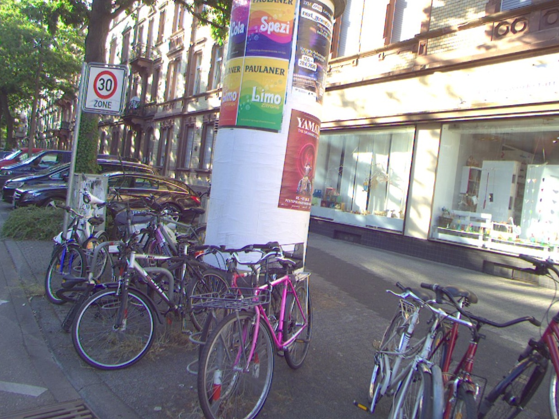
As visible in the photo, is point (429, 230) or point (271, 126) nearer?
point (271, 126)

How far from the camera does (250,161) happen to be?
5.58 m

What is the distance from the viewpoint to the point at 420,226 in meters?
10.8

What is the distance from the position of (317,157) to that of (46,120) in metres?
75.4

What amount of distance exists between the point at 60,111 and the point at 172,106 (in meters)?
38.8

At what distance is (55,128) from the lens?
179 feet

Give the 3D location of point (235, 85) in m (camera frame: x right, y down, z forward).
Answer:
(-0.55, -1.51, 5.66)

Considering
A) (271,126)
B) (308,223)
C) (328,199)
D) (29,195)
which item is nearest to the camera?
(271,126)

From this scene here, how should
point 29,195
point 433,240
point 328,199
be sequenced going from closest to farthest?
point 433,240
point 29,195
point 328,199

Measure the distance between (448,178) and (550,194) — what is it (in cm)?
224

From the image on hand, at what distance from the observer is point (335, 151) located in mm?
14379

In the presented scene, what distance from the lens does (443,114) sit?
10.1m

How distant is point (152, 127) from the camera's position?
93.2 feet

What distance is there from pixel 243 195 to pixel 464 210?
7.63 metres

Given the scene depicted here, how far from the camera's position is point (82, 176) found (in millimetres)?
8235

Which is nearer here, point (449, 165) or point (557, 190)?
point (557, 190)

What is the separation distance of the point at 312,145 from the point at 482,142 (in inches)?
294

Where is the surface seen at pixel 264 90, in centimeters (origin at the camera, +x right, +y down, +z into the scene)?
(-18, -141, 552)

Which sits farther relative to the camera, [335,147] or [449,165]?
[335,147]

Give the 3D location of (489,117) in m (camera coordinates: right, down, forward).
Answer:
(4.44, -1.87, 9.29)

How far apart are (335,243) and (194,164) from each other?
12315 mm

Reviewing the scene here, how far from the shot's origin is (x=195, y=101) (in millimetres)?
22970

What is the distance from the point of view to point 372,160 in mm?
12970
